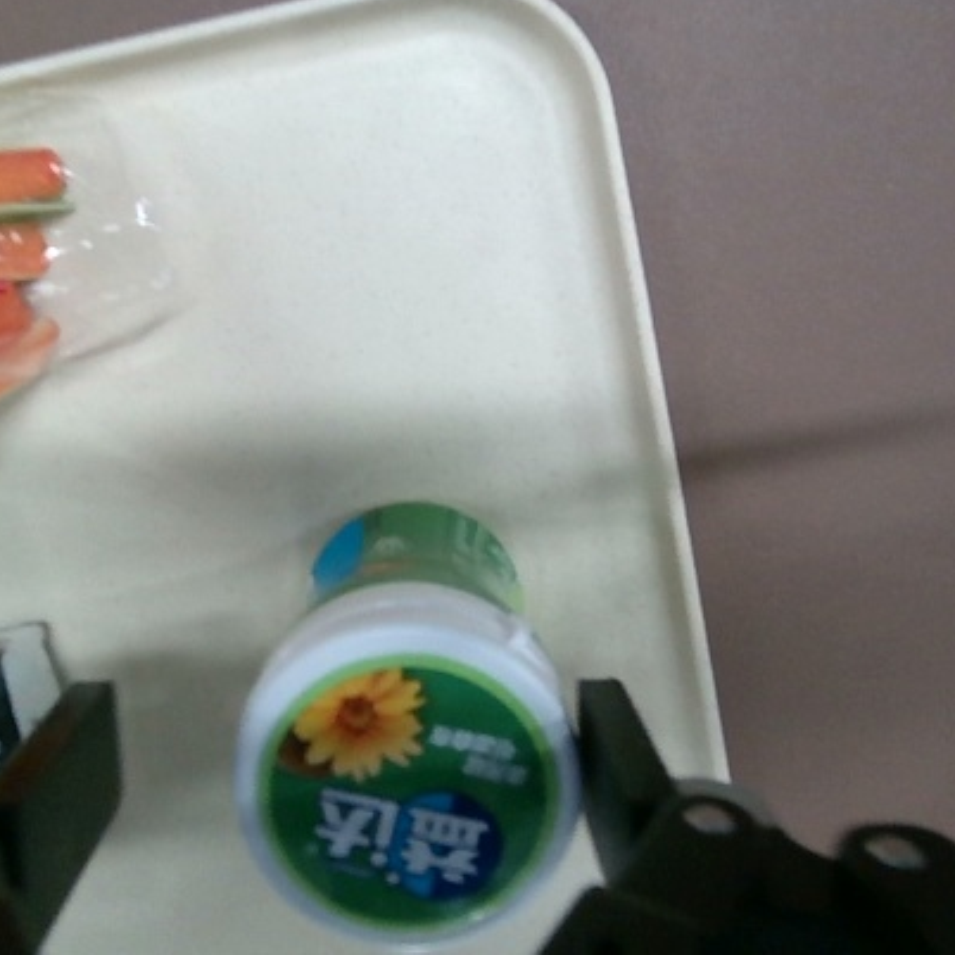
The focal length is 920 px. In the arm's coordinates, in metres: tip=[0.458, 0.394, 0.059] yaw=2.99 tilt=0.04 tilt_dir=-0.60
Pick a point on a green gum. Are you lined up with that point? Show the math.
Green gum: at (407, 780)
Where the gripper would land: (354, 700)
Gap right in the picture ~ 0.010 m
Gap up in the picture ~ -0.004 m
Picture right, in the arm's axes = (cos(yaw), sin(yaw)) = (cos(2.99), sin(2.99)) = (-0.989, 0.151)
Picture up, in the arm's axes = (-sin(yaw), cos(yaw)) = (-0.151, -0.989)
Move = gap right * picture right + gap up * picture up = 0.010 * (-0.989, 0.151) + (-0.004) * (-0.151, -0.989) = (-0.009, 0.005) m
Target = tip + move = (0.458, 0.394) + (-0.009, 0.005) = (0.449, 0.399) m
Distance to move = sqrt((-0.009)**2 + 0.005**2) = 0.010 m
Lined up (within 0.02 m)? 0.010 < 0.02, so yes
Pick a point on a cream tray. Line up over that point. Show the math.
Cream tray: at (426, 243)
Where the gripper would land: (354, 700)
Gap right in the picture ~ 0.012 m
Gap up in the picture ~ 0.080 m
Picture right, in the arm's axes = (cos(yaw), sin(yaw)) = (cos(2.99), sin(2.99)) = (-0.989, 0.151)
Picture up, in the arm's axes = (-sin(yaw), cos(yaw)) = (-0.151, -0.989)
Move = gap right * picture right + gap up * picture up = 0.012 * (-0.989, 0.151) + 0.080 * (-0.151, -0.989) = (-0.024, -0.077) m
Target = tip + move = (0.458, 0.394) + (-0.024, -0.077) = (0.434, 0.317) m
Distance to move = sqrt((-0.024)**2 + (-0.077)**2) = 0.081 m
Lined up before moving (within 0.02 m)? 0.081 >= 0.02, so no
